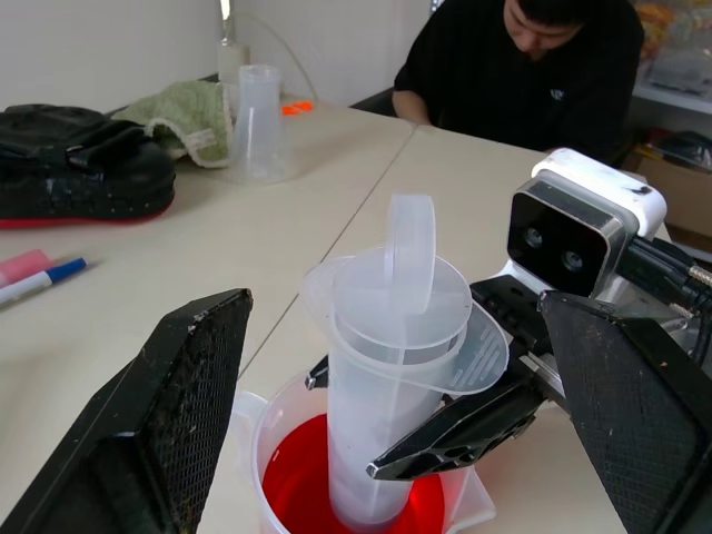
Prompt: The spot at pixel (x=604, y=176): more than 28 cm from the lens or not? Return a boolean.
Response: false

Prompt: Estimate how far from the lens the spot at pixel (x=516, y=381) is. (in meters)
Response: 0.161 m

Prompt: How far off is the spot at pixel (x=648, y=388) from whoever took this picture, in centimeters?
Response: 6.6 cm

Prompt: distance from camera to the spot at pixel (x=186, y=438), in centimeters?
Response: 6.7 cm

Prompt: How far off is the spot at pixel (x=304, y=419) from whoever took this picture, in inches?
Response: 8.7 in

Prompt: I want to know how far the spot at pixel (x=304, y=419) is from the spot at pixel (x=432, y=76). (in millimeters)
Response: 966 mm

